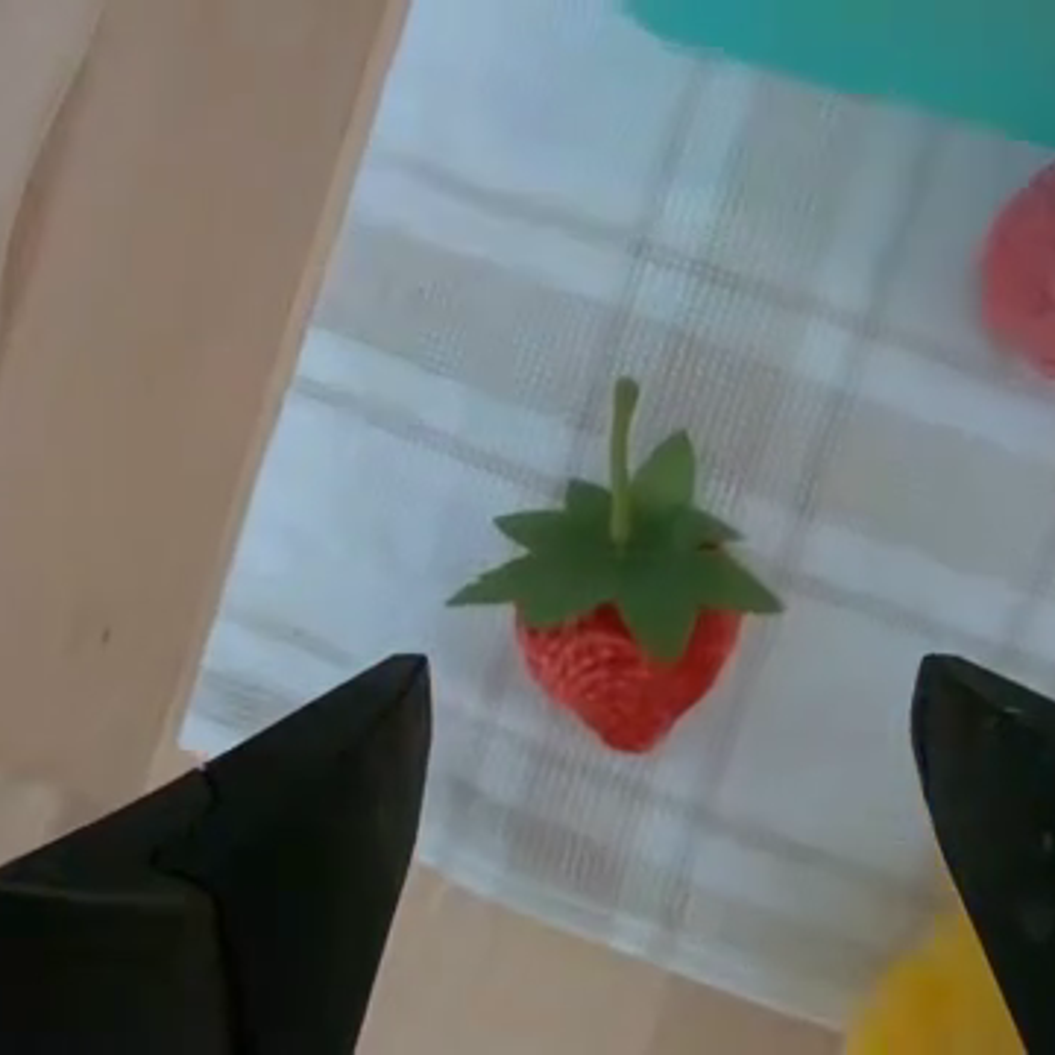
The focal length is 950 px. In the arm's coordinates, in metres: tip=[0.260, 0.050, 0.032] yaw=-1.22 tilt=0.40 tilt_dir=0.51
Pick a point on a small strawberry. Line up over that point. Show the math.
Small strawberry: at (628, 587)
Where the gripper would land: (653, 692)
Gap right in the image ≈ -0.003 m
Gap up in the image ≈ 0.013 m
Image right, in the arm's axes = (cos(yaw), sin(yaw)) = (cos(-1.22), sin(-1.22)) = (0.344, -0.939)
Image up, in the arm's axes = (-sin(yaw), cos(yaw)) = (0.939, 0.344)
Move = gap right × image right + gap up × image up = -0.003 × (0.344, -0.939) + 0.013 × (0.939, 0.344) = (0.011, 0.007) m
Target = tip + move = (0.260, 0.050) + (0.011, 0.007) = (0.271, 0.057) m
Length of the move = √(0.011² + 0.007²) = 0.013 m
Lined up to begin with (within 0.02 m)? 0.013 < 0.02, so yes
